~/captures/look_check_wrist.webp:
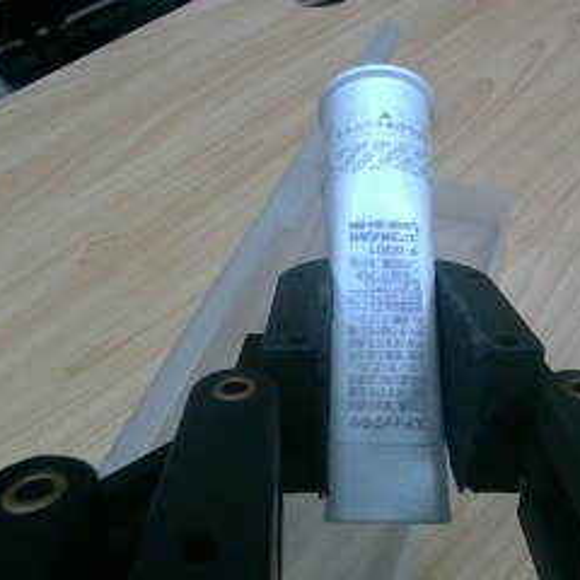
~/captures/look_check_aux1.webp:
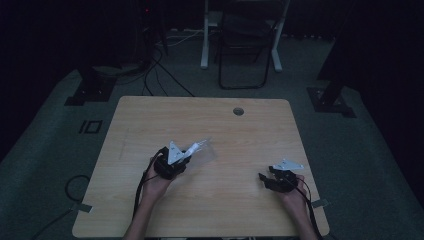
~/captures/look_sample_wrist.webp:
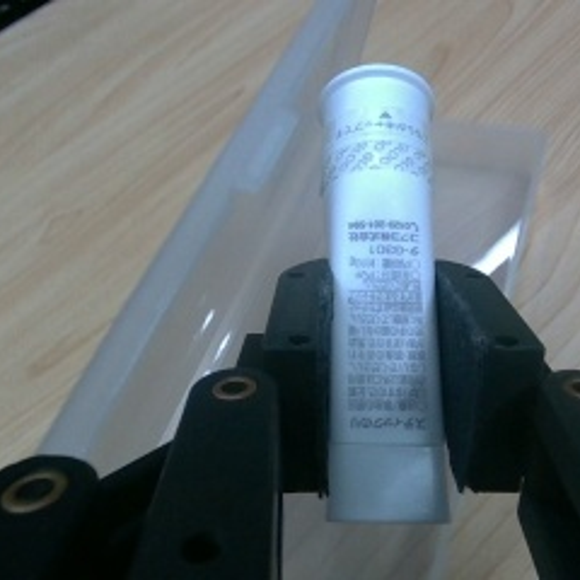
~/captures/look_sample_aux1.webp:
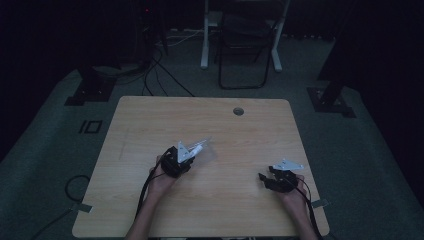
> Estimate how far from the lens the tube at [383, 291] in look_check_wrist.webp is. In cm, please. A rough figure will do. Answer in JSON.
{"answer_cm": 10}
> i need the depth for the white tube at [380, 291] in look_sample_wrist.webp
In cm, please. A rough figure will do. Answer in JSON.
{"answer_cm": 10}
